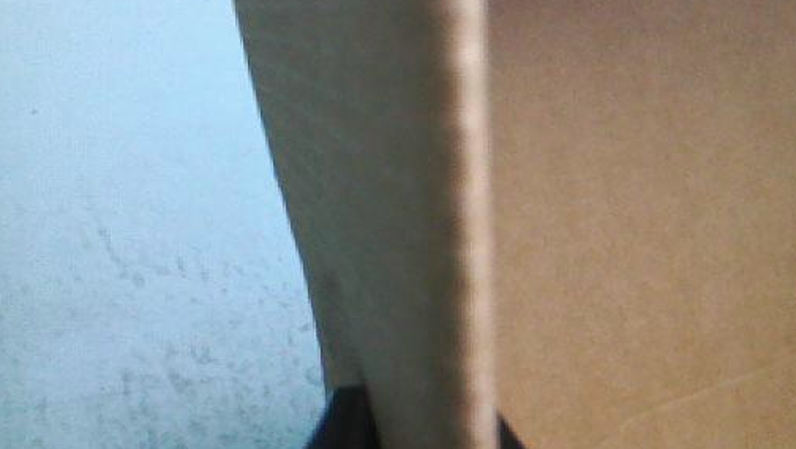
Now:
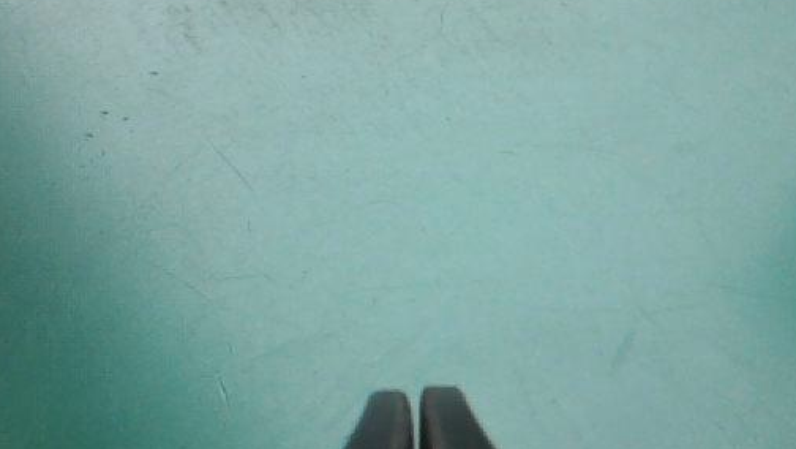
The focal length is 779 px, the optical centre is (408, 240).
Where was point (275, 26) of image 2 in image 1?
out of view
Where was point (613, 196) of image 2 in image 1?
out of view
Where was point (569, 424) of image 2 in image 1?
out of view
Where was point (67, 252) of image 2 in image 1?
out of view
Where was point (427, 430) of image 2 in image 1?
on the gripper
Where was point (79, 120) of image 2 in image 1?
out of view
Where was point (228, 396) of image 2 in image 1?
out of view
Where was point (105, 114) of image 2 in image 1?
out of view
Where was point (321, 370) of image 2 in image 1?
out of view
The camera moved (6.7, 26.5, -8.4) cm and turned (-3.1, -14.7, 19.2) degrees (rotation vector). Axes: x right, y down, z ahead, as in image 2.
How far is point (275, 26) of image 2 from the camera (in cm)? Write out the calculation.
Match in image 1: out of view, so can't triangulate
Depth by eye ≈ 38.6 cm
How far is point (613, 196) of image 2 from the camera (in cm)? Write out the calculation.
Match in image 1: out of view, so can't triangulate
Depth by eye ≈ 33.1 cm
